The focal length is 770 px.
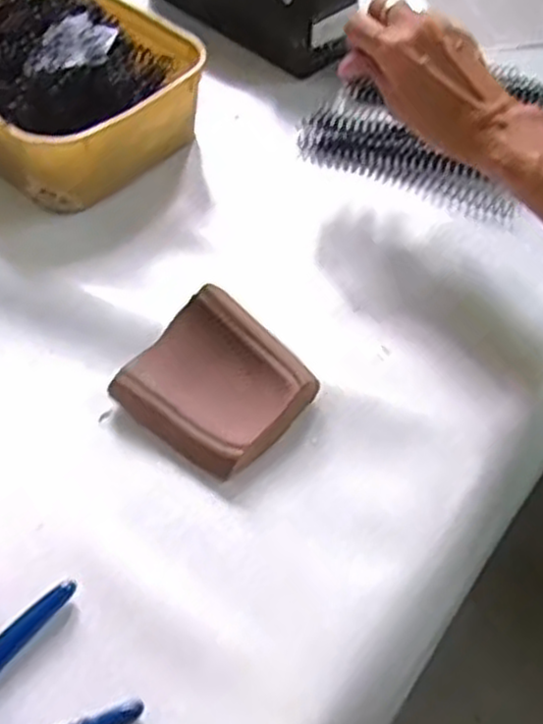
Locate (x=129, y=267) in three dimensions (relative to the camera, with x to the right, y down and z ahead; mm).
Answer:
(-94, -62, 503)

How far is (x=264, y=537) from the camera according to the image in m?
0.395

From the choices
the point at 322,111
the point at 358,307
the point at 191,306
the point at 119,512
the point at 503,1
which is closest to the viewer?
the point at 119,512

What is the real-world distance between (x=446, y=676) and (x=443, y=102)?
969mm

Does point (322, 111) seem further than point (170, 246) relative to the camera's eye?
Yes

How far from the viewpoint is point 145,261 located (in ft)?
1.668

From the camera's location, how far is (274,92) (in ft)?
2.039

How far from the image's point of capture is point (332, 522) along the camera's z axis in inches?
15.68

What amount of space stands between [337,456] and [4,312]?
0.733 ft

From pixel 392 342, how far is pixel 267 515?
139 mm

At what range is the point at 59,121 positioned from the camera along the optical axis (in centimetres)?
49.2

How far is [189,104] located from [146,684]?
373mm

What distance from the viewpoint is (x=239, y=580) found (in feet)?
1.254

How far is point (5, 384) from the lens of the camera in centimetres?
45.0

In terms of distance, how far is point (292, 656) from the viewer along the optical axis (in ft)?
1.191

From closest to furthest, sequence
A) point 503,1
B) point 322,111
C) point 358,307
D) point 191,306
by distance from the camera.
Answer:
point 191,306 → point 358,307 → point 322,111 → point 503,1

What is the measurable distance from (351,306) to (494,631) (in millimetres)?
920

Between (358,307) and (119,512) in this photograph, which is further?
(358,307)

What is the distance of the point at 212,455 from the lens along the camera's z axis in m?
0.411

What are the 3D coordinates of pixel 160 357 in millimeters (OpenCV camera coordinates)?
(-63, -3, 433)

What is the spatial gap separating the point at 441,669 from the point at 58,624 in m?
0.954

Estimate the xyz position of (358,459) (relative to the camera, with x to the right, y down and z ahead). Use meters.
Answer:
(0.047, 0.052, 0.419)

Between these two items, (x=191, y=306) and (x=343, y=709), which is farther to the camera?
(x=191, y=306)
